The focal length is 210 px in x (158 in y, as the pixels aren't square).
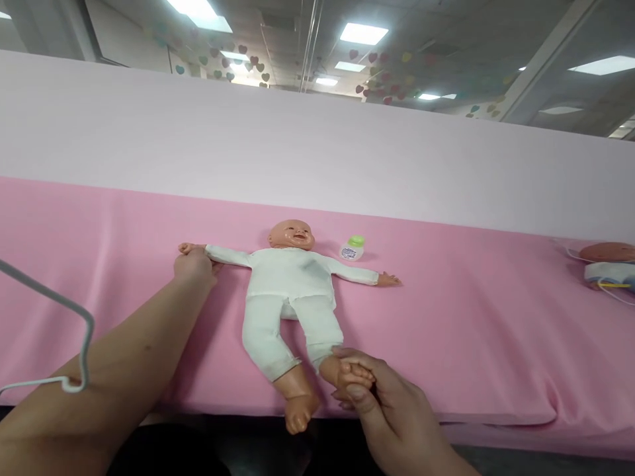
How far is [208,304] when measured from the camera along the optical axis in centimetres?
36.7

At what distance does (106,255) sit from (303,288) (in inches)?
18.44

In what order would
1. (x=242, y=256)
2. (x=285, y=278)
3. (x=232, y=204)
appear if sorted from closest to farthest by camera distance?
(x=285, y=278) → (x=242, y=256) → (x=232, y=204)

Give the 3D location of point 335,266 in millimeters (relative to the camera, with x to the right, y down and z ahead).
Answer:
(40, 87, 498)

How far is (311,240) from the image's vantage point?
19.56 inches

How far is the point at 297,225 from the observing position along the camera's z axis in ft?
1.683

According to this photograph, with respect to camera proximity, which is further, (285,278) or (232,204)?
(232,204)

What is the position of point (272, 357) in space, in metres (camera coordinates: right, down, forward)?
(-0.060, 0.211, 0.275)

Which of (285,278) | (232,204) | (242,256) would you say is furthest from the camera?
(232,204)

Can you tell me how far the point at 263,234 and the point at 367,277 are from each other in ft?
1.073

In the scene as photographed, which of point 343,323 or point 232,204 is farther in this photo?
point 232,204

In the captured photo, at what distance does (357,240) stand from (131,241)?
1.925 feet

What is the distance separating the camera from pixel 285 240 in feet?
1.561

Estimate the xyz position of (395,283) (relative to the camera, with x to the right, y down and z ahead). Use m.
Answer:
(0.179, 0.142, 0.531)

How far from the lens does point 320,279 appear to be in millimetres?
413

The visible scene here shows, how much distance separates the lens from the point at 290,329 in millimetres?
362

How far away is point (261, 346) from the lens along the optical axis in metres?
0.286

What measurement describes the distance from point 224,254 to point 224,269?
0.044m

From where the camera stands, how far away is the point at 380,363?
0.254 metres

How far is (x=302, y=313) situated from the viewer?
33.9cm

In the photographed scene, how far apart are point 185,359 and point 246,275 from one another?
21.1 centimetres

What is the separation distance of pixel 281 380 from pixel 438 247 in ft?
2.559
